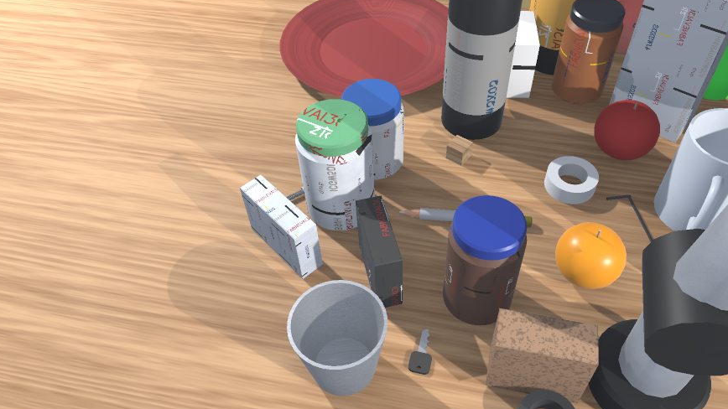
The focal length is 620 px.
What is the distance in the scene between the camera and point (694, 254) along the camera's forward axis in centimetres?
40.8

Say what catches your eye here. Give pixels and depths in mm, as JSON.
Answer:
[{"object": "box", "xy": [380, 251], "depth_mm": 566}]

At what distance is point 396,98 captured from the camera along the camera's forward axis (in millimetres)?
664

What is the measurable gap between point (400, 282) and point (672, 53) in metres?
0.392

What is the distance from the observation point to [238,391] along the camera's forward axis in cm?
56.6

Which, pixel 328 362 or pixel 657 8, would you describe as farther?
pixel 657 8

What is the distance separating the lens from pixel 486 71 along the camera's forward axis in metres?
0.682

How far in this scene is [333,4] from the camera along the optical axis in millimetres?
937

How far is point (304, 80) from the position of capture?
0.816 meters

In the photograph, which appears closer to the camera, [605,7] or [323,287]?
[323,287]

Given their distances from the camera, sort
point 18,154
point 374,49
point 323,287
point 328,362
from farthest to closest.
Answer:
point 374,49 → point 18,154 → point 328,362 → point 323,287

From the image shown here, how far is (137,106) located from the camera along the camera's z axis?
82.9 centimetres

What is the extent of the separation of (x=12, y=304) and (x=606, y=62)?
28.00 inches

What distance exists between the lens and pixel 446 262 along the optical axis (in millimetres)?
567

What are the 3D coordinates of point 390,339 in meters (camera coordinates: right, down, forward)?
(0.025, 0.128, 0.593)

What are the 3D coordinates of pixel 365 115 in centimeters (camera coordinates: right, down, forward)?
(0.1, -8.7, 60.6)

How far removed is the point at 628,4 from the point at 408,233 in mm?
437

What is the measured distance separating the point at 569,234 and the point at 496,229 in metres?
0.120
